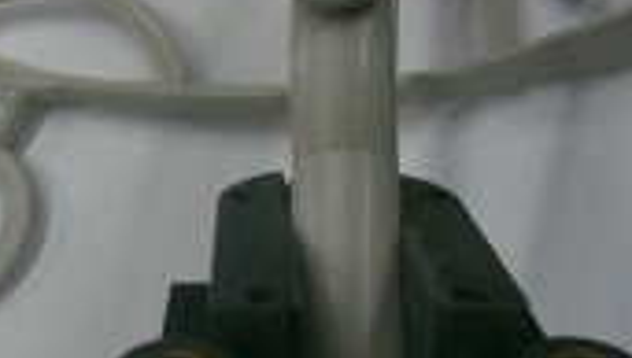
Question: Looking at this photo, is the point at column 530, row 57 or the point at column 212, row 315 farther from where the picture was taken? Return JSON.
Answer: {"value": "point at column 530, row 57"}

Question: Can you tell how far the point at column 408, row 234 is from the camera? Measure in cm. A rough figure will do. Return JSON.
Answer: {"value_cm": 10}

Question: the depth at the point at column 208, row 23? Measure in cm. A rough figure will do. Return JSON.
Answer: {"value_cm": 29}

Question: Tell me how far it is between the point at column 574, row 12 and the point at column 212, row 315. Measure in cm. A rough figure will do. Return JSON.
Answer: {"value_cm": 21}

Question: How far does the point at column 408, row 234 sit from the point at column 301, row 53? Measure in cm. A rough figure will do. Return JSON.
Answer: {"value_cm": 4}

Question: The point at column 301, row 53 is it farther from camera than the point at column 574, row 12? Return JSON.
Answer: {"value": false}

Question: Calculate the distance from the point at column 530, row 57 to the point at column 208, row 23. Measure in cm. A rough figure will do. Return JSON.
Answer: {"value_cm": 11}

